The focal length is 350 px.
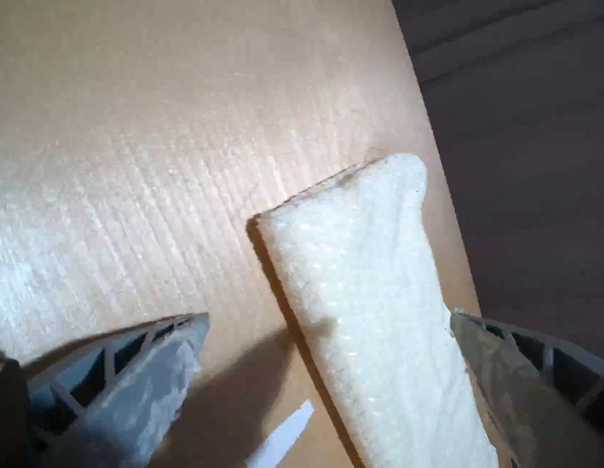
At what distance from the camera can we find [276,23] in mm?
206

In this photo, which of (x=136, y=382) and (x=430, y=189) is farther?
(x=430, y=189)

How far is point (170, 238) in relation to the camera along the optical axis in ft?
0.43

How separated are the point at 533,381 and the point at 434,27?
3.146ft

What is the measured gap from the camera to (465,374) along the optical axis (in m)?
0.31

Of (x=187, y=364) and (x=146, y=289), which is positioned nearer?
(x=187, y=364)

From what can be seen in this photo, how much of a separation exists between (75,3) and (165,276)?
0.346 feet

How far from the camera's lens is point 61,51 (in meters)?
0.11

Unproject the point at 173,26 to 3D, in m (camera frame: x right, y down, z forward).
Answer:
(-0.058, -0.091, 0.147)

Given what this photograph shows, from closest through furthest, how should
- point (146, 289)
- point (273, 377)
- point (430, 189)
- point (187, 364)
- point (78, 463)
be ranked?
point (78, 463), point (187, 364), point (146, 289), point (273, 377), point (430, 189)

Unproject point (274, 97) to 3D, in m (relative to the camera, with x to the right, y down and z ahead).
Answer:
(-0.016, -0.076, 0.194)

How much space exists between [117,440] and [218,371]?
0.235ft

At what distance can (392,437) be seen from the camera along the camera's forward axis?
0.19 meters

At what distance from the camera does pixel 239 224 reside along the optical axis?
160mm

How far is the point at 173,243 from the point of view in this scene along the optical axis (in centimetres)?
13.3

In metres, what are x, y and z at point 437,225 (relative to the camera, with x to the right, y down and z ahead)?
(0.149, -0.009, 0.374)

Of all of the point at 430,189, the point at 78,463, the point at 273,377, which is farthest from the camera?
the point at 430,189

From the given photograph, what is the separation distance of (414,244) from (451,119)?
2.462 feet

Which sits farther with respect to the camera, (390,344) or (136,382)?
(390,344)

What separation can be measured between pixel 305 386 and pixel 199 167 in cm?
11.6

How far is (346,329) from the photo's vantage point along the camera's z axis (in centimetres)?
17.2

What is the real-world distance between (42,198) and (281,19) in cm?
17.8

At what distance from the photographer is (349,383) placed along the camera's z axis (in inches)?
6.80
